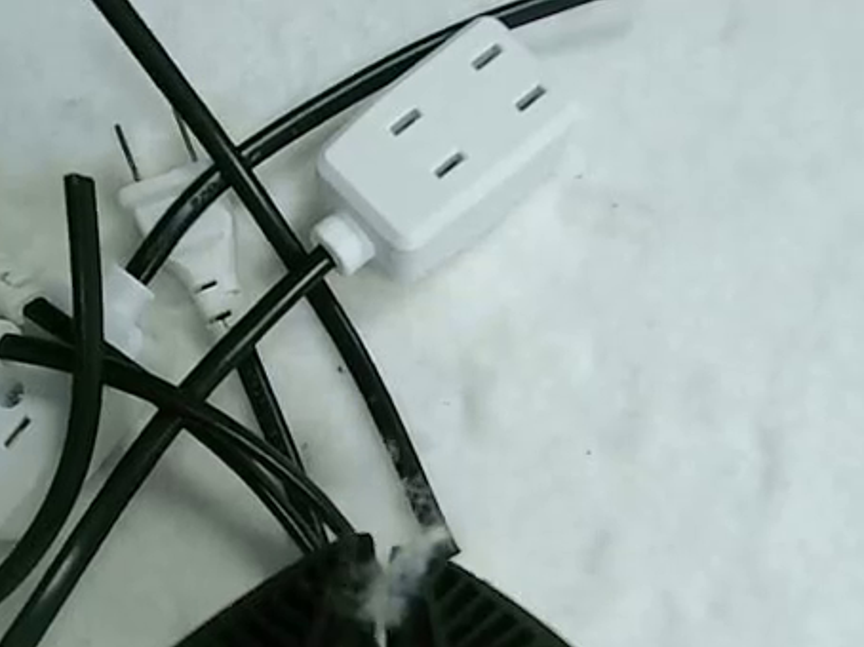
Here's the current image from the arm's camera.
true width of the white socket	1.8 inches
